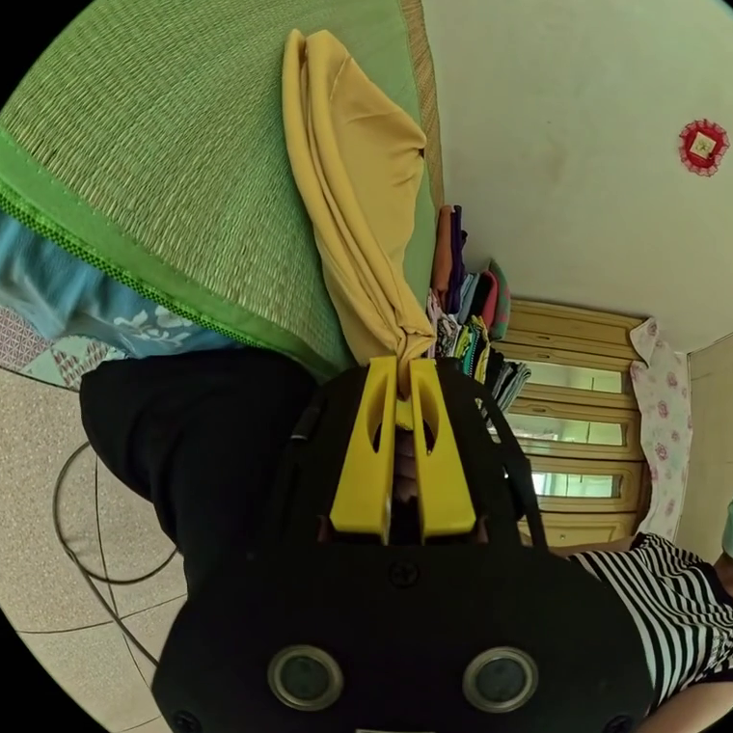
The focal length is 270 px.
### depth from camera for the spot at (206, 258)
Report lengths in cm. A rough figure will do.
17 centimetres

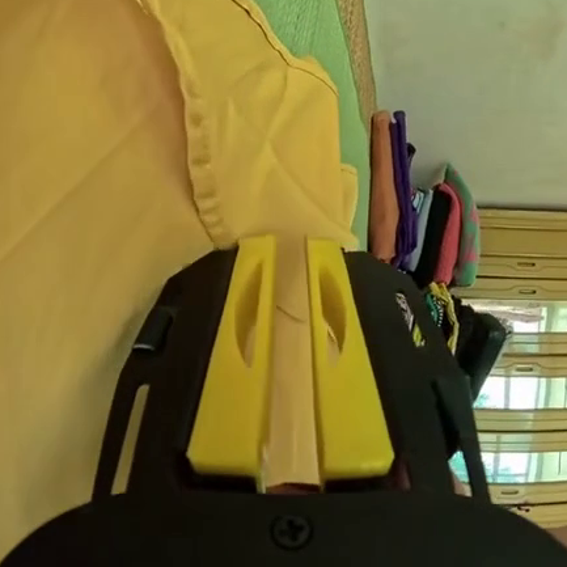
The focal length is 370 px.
### depth from camera for the spot at (555, 20)
Report lengths in cm. A rough figure will do.
72 centimetres

